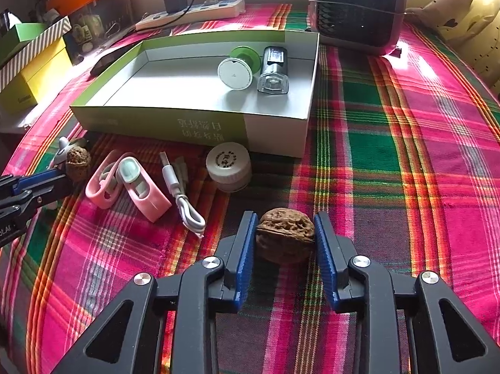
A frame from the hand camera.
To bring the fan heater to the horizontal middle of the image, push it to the left.
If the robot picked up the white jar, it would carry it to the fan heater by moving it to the right in the frame.
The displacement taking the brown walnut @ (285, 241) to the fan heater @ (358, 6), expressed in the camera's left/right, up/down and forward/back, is 9 cm to the right, 22 cm up and 11 cm forward.
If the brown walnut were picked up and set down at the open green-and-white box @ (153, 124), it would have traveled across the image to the left.
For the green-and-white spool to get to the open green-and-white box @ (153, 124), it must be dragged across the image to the left.
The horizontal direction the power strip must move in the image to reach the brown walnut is right.
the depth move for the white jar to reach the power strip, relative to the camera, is farther
